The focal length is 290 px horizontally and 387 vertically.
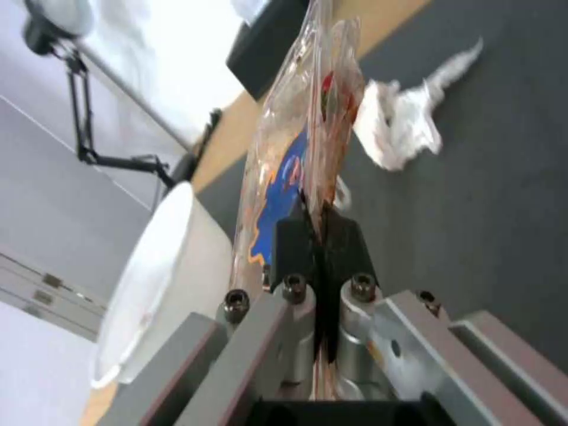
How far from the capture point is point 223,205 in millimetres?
550

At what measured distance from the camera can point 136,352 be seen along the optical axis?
11.93 inches

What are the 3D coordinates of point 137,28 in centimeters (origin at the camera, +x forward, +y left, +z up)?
(78.1, 39.5, 37.6)

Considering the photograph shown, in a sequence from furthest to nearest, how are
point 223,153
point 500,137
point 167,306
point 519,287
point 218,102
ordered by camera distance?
point 218,102
point 223,153
point 167,306
point 500,137
point 519,287

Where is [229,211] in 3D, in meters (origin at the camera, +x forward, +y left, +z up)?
(0.513, 0.094, 0.002)

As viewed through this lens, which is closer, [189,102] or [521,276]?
[521,276]

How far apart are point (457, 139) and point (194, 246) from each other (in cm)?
28.5

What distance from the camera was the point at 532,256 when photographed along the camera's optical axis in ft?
0.548

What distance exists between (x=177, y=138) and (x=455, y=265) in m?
1.000

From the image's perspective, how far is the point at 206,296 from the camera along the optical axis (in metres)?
0.352

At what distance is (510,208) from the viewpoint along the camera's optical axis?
0.611 feet

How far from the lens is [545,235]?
16.7 centimetres

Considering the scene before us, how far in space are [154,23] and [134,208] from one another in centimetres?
46.4

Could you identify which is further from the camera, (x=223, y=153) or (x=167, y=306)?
(x=223, y=153)

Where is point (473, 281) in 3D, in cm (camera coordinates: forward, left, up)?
(18.5, -12.3, -3.4)

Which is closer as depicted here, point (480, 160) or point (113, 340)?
point (480, 160)

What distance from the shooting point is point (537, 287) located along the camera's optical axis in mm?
160

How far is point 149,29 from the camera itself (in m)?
0.775

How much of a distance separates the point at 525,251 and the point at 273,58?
1.734 ft

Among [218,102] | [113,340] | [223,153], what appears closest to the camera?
[113,340]

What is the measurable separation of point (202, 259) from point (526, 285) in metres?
0.307

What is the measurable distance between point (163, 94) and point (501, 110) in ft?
2.999

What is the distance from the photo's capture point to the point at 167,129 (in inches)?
39.99
